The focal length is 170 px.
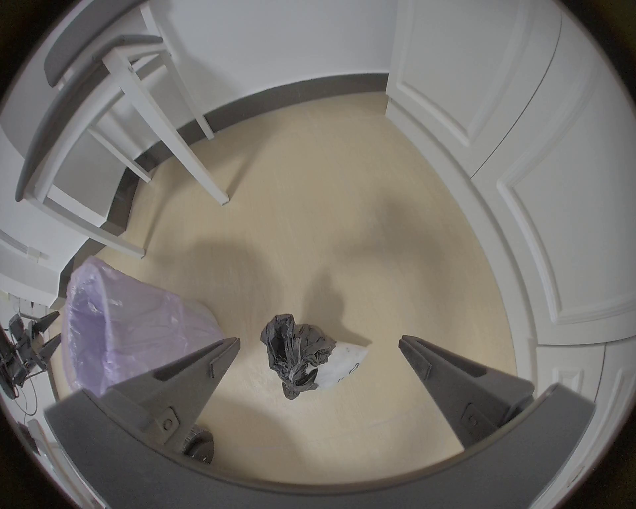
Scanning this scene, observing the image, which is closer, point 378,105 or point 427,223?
point 427,223

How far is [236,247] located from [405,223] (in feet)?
1.270

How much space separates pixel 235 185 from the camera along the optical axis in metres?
0.427

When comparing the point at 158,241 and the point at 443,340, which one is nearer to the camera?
the point at 443,340

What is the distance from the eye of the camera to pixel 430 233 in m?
0.346

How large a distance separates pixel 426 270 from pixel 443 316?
0.340 ft

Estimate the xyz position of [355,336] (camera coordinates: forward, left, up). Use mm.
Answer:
(299, -73, -153)

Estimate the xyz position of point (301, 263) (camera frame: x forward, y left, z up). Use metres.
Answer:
(0.348, 0.032, -0.018)

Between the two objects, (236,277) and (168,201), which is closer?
(236,277)

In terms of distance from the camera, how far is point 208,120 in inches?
18.58

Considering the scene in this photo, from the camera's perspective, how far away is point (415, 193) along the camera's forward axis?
37.8cm

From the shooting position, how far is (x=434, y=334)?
28.4 centimetres

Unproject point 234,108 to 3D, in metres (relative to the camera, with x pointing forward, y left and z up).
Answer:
(0.473, 0.304, 0.539)

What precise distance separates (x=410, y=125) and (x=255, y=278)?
600mm

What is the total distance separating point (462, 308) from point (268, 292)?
0.418 m

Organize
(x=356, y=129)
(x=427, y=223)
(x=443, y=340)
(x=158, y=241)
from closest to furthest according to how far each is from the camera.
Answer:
1. (x=443, y=340)
2. (x=427, y=223)
3. (x=158, y=241)
4. (x=356, y=129)

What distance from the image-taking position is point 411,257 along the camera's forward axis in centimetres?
33.4

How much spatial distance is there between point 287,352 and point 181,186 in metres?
0.609

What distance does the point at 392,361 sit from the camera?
0.278 m

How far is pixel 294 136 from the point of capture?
18.57 inches

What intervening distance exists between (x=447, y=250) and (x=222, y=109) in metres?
0.834

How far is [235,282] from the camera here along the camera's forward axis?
346 millimetres

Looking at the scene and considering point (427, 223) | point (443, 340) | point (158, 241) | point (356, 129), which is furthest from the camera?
point (356, 129)
